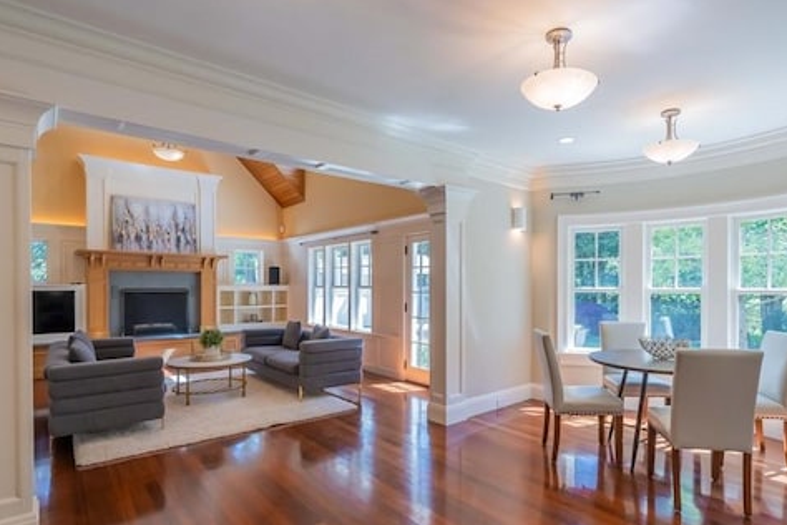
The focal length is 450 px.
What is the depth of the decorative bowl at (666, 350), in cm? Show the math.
Endpoints: (639, 343), (689, 346)
True size ≈ 37.7 cm
Apparent size = √((689 - 639)² + (346 - 343)²) = 50 px
Distance from the camera = focal length · true size / apparent size = 450 · 37.7 / 50 = 339.3 cm
